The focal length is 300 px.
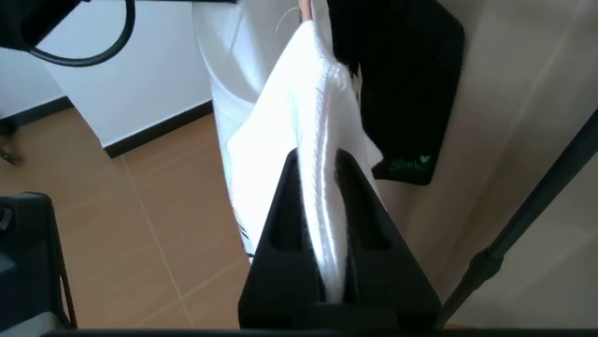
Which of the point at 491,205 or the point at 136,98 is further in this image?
the point at 136,98

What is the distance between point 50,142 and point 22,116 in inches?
14.93

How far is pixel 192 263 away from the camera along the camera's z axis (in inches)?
50.68

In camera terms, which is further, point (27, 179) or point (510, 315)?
point (27, 179)

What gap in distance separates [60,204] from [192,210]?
28.34 inches

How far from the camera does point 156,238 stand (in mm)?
1380

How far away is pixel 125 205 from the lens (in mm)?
1524

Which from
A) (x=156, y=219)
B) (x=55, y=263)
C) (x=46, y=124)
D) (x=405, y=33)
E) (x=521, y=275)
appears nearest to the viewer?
(x=55, y=263)

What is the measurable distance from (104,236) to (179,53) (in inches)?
41.61

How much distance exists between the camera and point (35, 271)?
358 mm

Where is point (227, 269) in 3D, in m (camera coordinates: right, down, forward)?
(-0.293, 0.425, 1.263)

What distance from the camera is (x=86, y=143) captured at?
1.868m

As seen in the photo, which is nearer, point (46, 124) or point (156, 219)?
point (156, 219)

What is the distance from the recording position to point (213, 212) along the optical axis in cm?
146.8

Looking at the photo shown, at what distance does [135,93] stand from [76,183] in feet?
1.979

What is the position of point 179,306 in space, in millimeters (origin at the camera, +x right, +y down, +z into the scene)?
(-458, 541, 1165)

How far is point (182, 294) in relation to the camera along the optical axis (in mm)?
1196

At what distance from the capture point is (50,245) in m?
0.389

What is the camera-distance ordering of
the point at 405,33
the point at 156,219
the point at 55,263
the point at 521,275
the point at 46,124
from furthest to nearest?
the point at 46,124
the point at 156,219
the point at 521,275
the point at 405,33
the point at 55,263

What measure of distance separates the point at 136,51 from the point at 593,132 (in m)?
1.842

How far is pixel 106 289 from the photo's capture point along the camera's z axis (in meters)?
1.222

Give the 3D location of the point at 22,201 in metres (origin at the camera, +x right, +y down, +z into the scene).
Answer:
(-0.396, 0.049, 0.426)

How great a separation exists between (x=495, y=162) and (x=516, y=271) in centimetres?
31.1
